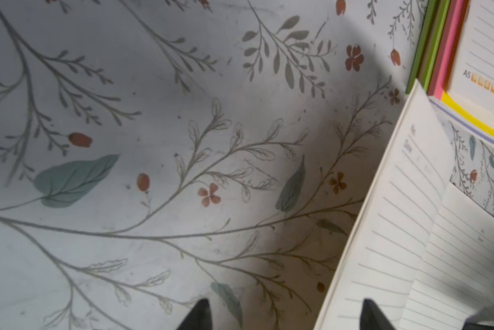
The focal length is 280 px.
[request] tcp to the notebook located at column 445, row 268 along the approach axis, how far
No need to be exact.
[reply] 12 cm
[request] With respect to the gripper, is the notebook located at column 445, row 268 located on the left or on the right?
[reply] right
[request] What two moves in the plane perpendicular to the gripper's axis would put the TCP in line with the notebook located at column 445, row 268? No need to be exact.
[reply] right: 15 cm / down: 11 cm
